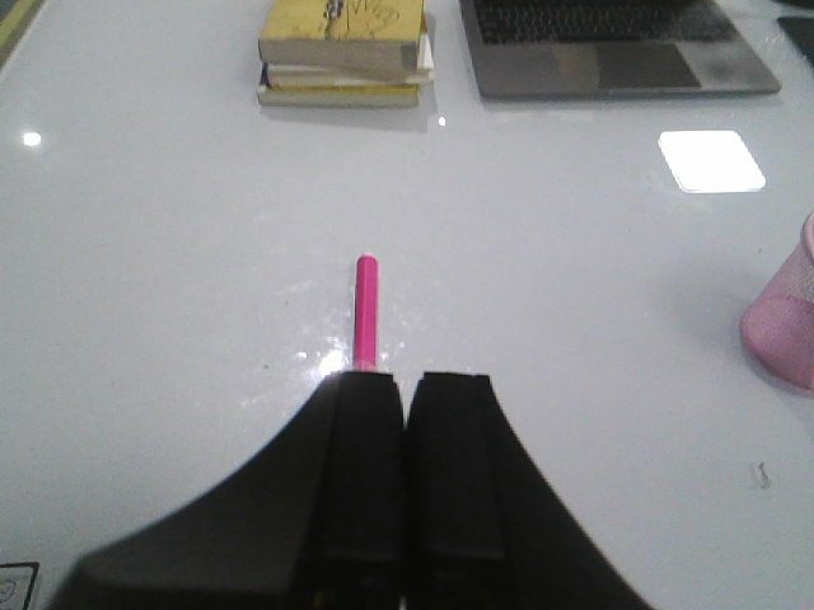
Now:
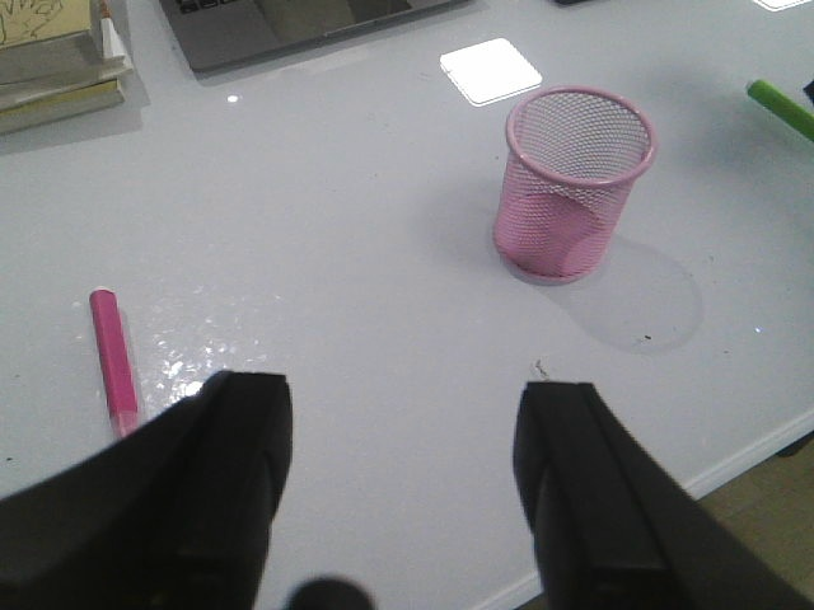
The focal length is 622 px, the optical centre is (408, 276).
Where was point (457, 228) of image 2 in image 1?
[701, 305]
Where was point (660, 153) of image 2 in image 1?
out of view
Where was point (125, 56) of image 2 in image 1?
[432, 69]
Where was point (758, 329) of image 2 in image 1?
out of view
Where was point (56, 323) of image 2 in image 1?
[324, 272]
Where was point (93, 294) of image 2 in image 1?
[362, 257]
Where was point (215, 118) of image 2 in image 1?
[490, 140]
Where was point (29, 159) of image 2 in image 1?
[331, 133]
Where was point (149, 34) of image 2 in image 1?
[449, 55]
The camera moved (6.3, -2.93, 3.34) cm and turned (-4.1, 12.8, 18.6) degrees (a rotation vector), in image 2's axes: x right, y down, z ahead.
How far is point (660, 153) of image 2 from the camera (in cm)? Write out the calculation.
In image 1: out of view, so can't triangulate
Depth by eye ≈ 50.9 cm
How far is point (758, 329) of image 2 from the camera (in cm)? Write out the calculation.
In image 1: out of view, so can't triangulate
Depth by eye ≈ 40.9 cm
